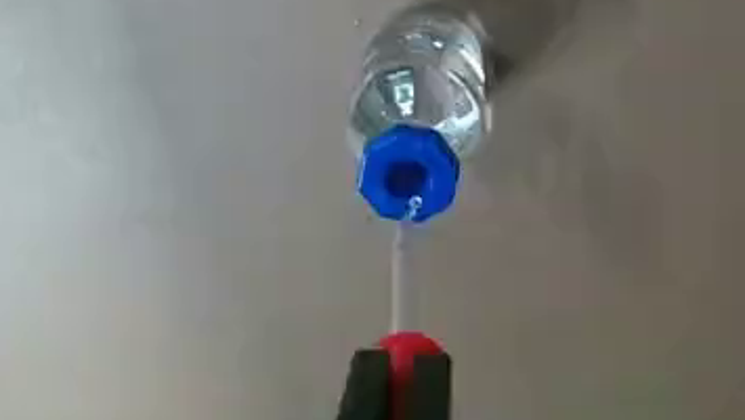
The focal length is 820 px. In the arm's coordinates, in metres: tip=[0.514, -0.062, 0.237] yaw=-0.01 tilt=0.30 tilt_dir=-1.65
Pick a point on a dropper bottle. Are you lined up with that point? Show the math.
Dropper bottle: pixel (420, 91)
Going straight down, the gripper lands at: (439, 44)
Offset right in the image ≈ -0.006 m
Offset up in the image ≈ -0.007 m
Image right, in the arm's axes = (cos(yaw), sin(yaw)) = (cos(-0.01), sin(-0.01)) = (1.000, -0.010)
Image up, in the arm's axes = (-sin(yaw), cos(yaw)) = (0.010, 1.000)
Move = offset right · image right + offset up · image up = -0.006 · (1.000, -0.010) + (-0.007) · (0.010, 1.000) = (-0.006, -0.007) m
Target = tip + move = (0.514, -0.062) + (-0.006, -0.007) = (0.508, -0.069) m
Distance to move = √((-0.006)² + (-0.007)²) = 0.009 m
Lined up (within 0.02 m)? 0.009 < 0.02, so yes
